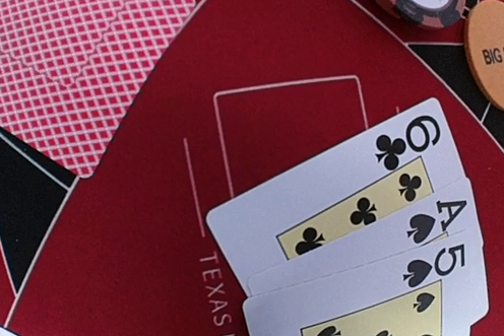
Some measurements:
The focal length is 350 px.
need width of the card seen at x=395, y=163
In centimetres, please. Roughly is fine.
3 centimetres wide.
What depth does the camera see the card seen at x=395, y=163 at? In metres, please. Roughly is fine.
0.11 metres.
